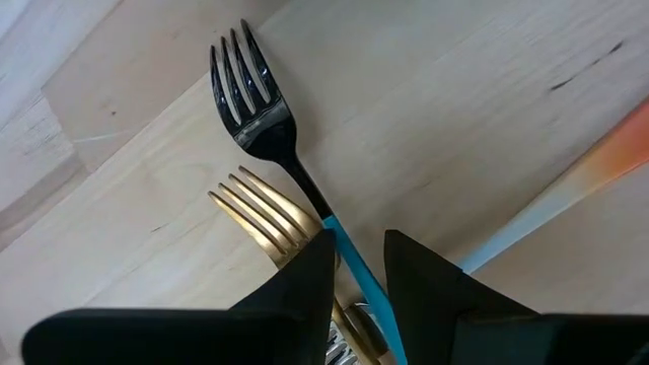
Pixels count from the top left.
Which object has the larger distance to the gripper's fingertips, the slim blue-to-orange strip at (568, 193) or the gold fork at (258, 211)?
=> The slim blue-to-orange strip
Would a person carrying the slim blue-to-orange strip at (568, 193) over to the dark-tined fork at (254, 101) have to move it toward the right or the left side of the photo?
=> Left
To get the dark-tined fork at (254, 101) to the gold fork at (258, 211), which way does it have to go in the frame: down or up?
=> Down
